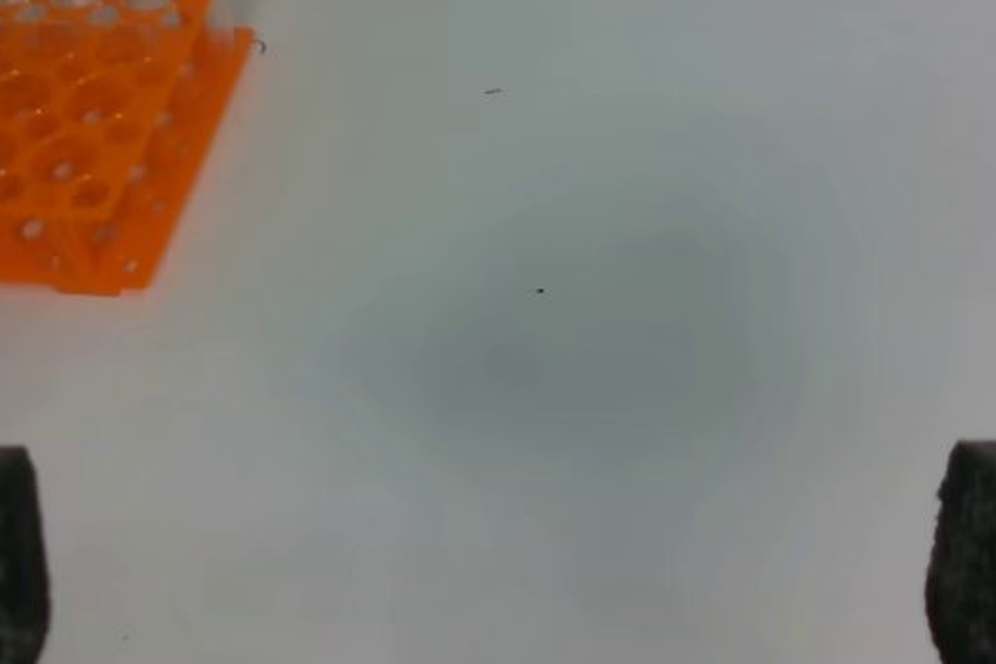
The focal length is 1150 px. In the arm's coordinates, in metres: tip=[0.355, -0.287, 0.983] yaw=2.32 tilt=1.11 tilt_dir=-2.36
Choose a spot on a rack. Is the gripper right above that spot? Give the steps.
Rack: pixel (20, 132)
Where the gripper would land: below the image
Error right in the image ≈ -0.197 m
Error up in the image ≈ 0.296 m
Image right, in the arm's axes = (cos(yaw), sin(yaw)) = (cos(2.32), sin(2.32)) = (-0.681, 0.732)
Image up, in the arm's axes = (-sin(yaw), cos(yaw)) = (-0.732, -0.681)
Move = error right × image right + error up × image up = -0.197 × (-0.681, 0.732) + 0.296 × (-0.732, -0.681) = (-0.083, -0.346) m
Goal = tip + move = (0.355, -0.287) + (-0.083, -0.346) = (0.272, -0.633) m
Distance to move = √((-0.083)² + (-0.346)²) = 0.356 m
Lined up (within 0.02 m)? 0.356 ≥ 0.02, so no
